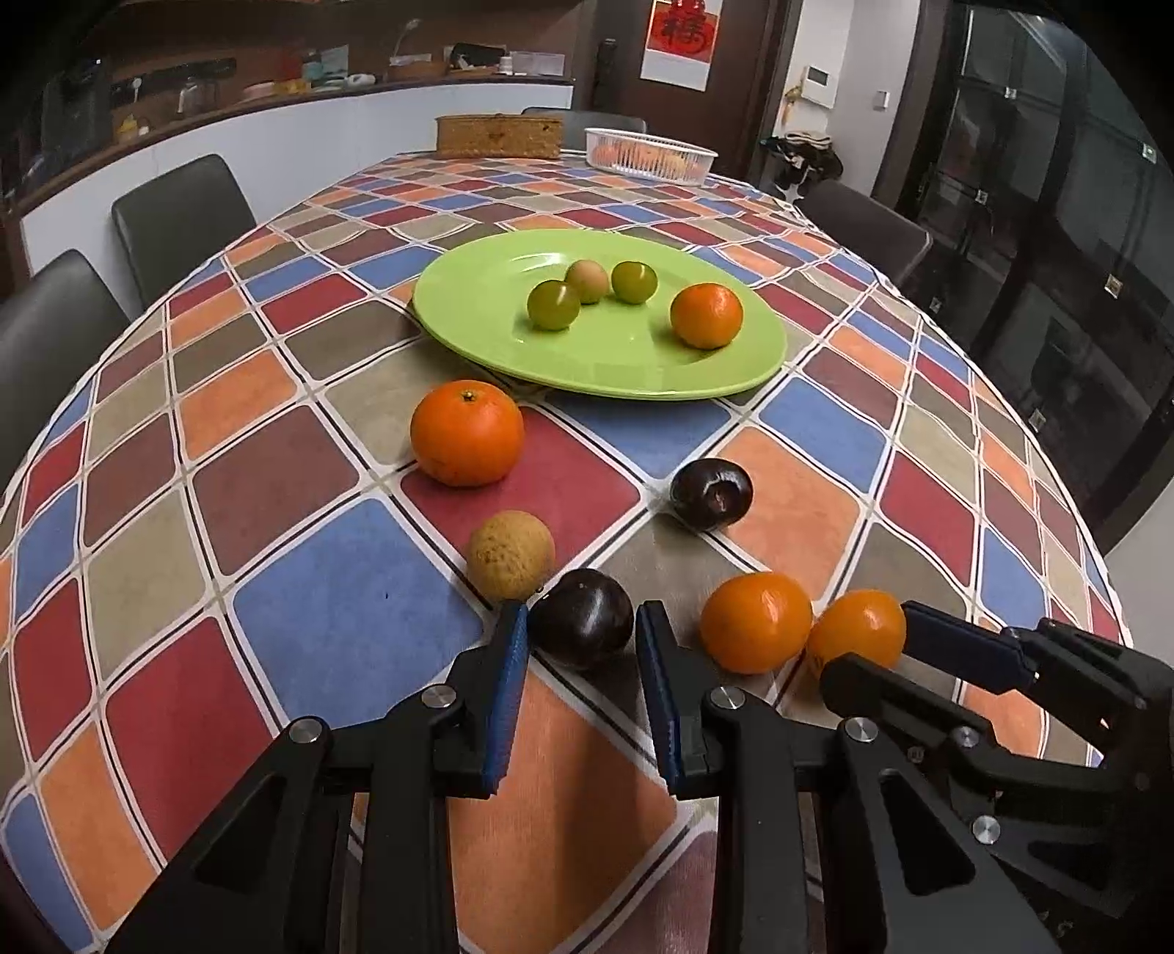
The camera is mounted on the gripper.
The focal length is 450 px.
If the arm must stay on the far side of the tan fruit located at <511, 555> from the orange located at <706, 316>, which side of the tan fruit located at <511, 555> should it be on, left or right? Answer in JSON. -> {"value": "left"}
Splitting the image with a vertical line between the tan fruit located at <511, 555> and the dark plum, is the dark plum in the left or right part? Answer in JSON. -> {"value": "right"}
